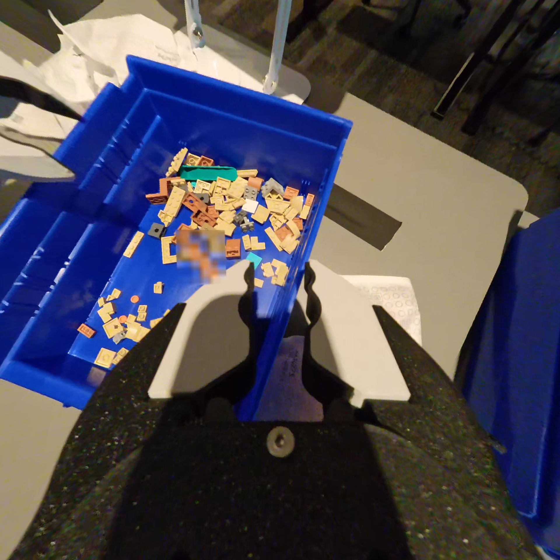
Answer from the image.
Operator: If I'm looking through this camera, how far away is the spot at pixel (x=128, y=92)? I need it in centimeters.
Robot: The range from the camera to the spot at pixel (x=128, y=92) is 21.6 cm.
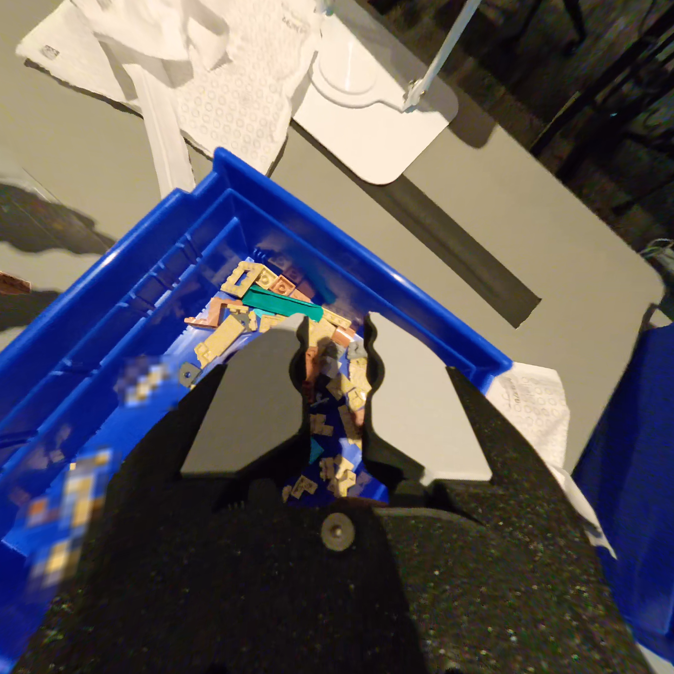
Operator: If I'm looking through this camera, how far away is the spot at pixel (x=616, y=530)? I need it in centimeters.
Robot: The range from the camera to the spot at pixel (x=616, y=530) is 24.6 cm.
